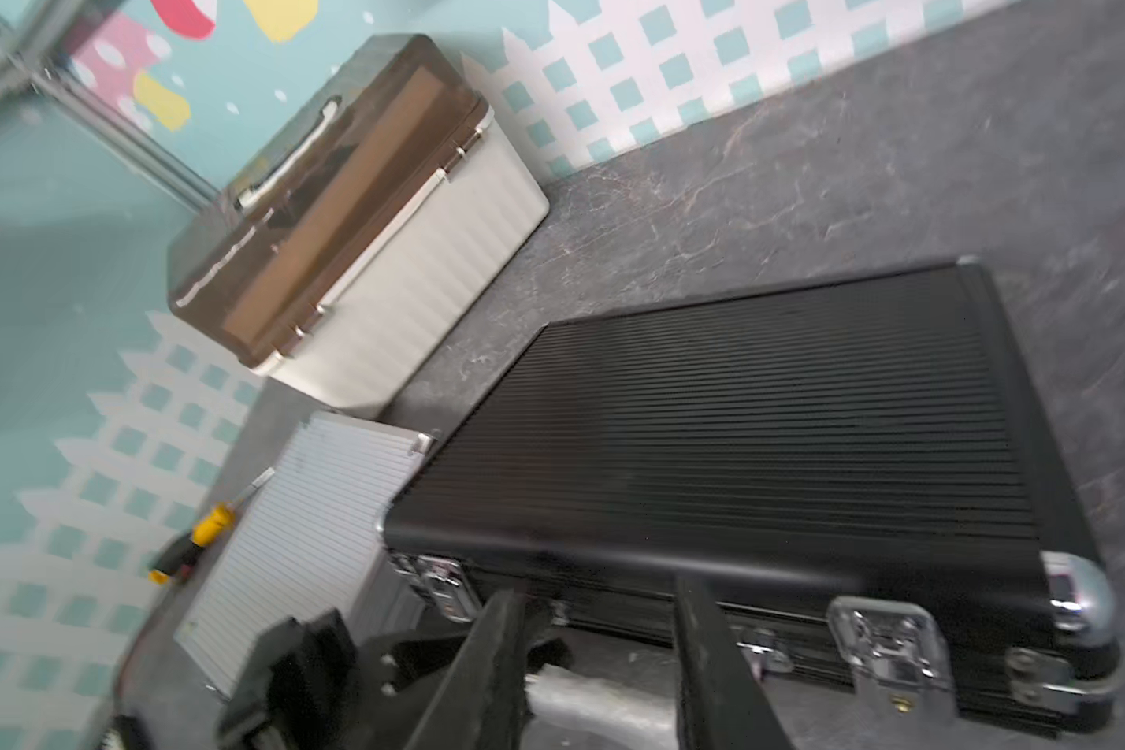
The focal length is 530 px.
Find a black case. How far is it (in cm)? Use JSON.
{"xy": [799, 442], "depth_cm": 23.0}
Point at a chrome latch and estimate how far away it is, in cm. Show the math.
Location: (888, 636)
Opposite edges: (851, 666), (946, 648)
Span in the image = sqrt((946 - 851)^2 + (666 - 648)^2) = 97 px
Real span ≈ 2.8 cm
Distance = focal length * real span / span in the image = 530 * 2.8 / 97 = 15.3 cm
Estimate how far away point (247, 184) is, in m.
0.504
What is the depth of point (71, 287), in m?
0.673
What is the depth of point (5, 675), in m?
0.569
